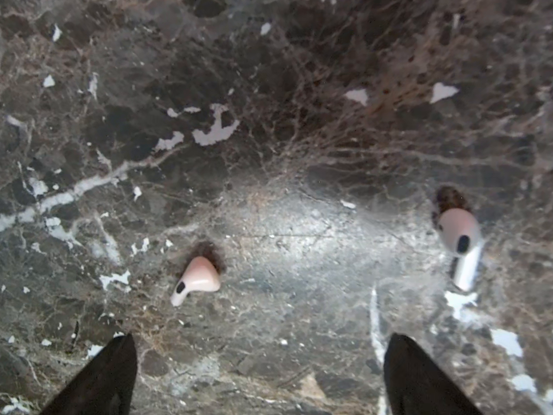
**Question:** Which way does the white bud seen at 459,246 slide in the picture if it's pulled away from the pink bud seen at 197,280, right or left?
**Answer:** right

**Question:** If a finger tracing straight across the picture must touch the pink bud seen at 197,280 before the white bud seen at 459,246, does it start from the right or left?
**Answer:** left

